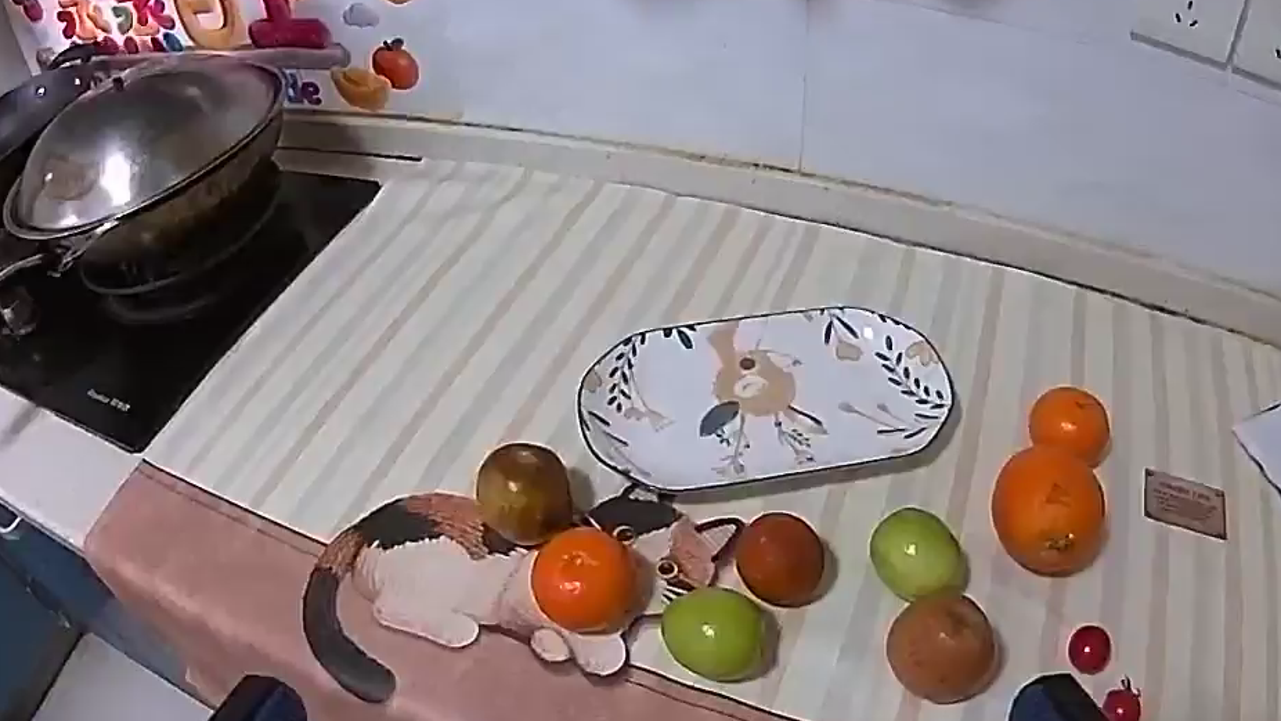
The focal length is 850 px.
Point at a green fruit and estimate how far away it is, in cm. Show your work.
Position in the image: (715, 631)
Edges: (661, 633), (765, 633)
Apparent size = 765 − 661 = 104 px
Actual size ≈ 6.0 cm
Distance from the camera = focal length × actual size ÷ apparent size = 850 × 6.0 ÷ 104 = 49.0 cm
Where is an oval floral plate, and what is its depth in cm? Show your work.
Position in the image: (700, 407)
Edges: (581, 424), (947, 370)
Apparent size = √((947 − 581)² + (424 − 370)²) = 370 px
Actual size ≈ 27.8 cm
Distance from the camera = focal length × actual size ÷ apparent size = 850 × 27.8 ÷ 370 = 63.9 cm
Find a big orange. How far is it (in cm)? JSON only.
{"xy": [1046, 500], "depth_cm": 49.2}
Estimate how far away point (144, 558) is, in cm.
56.6
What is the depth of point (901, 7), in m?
0.61
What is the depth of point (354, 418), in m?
0.65
